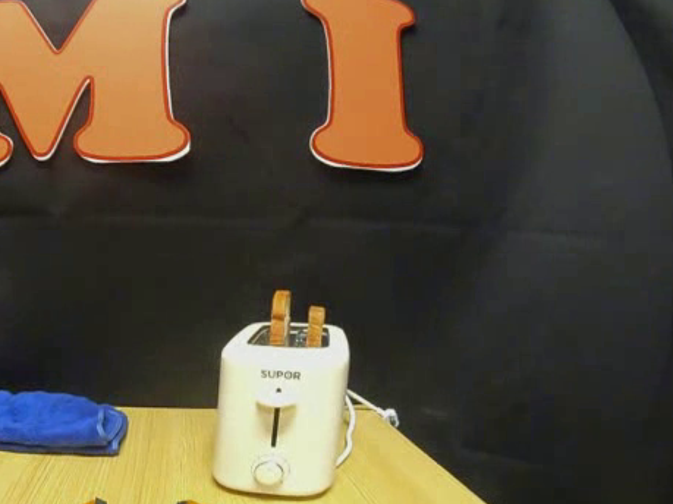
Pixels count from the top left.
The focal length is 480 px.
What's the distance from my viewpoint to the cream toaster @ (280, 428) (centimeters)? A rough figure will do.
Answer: About 38 cm.
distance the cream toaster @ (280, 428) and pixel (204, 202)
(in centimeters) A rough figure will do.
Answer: About 33 cm apart.
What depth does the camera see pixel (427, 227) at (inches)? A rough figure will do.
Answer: I'd estimate 24 in.
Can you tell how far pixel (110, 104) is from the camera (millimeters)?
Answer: The camera is 527 mm from pixel (110, 104).
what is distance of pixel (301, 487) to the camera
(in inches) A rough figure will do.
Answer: 15 in, roughly.
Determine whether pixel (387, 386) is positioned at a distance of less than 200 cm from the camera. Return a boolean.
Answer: true
